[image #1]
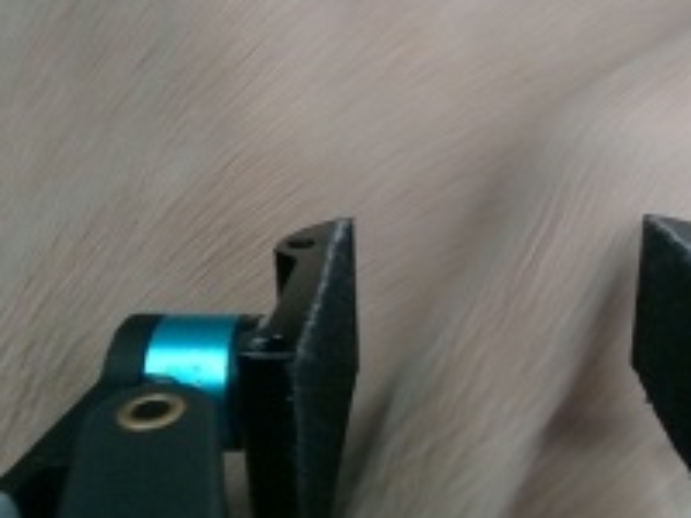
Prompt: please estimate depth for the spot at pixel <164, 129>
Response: 19.8 cm

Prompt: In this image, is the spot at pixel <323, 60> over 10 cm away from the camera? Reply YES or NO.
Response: YES

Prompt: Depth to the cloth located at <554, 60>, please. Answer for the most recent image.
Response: 21.5 cm

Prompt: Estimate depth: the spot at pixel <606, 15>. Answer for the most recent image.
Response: 22.8 cm

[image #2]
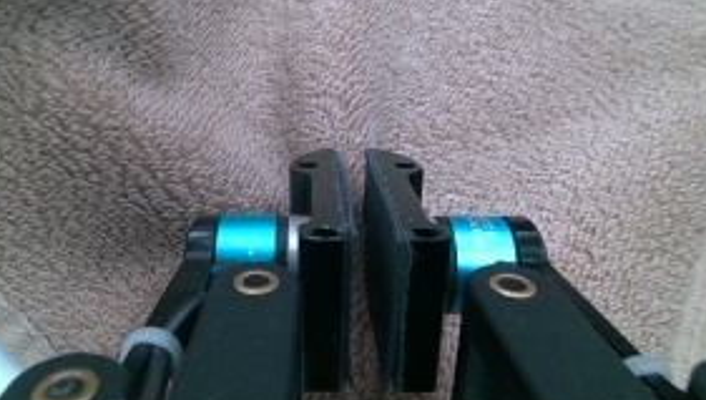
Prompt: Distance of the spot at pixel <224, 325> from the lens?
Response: 6.2 cm

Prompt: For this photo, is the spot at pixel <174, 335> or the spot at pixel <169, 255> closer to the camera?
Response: the spot at pixel <174, 335>

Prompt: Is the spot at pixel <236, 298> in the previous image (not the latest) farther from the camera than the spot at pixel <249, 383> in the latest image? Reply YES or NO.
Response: YES

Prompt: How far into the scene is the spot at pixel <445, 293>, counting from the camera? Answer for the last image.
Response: 8.2 cm

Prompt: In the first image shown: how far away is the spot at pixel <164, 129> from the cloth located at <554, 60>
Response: 11.2 cm

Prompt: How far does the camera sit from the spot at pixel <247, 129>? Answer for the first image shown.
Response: 19.5 cm

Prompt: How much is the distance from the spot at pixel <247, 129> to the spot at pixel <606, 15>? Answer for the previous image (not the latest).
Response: 11.9 cm

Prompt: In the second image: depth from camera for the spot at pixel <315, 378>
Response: 8.4 cm

